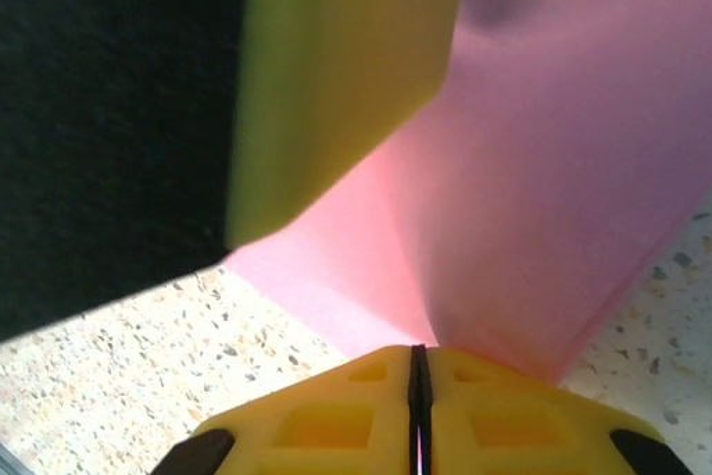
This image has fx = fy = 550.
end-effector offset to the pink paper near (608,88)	right 1.0in; up 2.0in; forward 0.1in
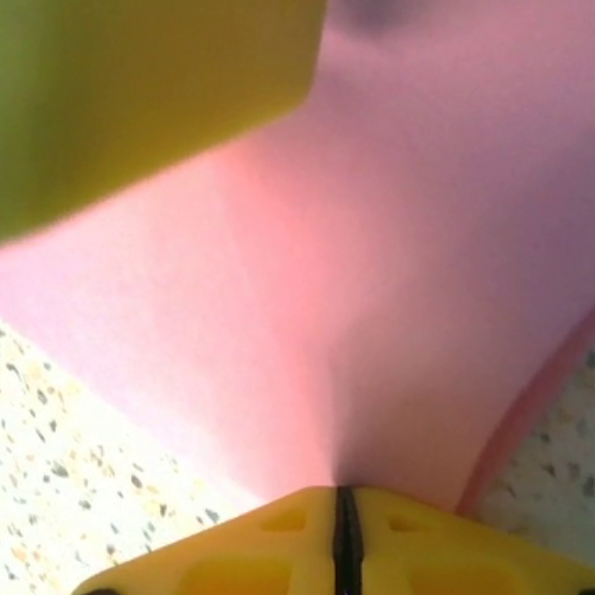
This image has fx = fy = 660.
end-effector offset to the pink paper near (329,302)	left 0.1in; up 1.2in; forward 0.3in
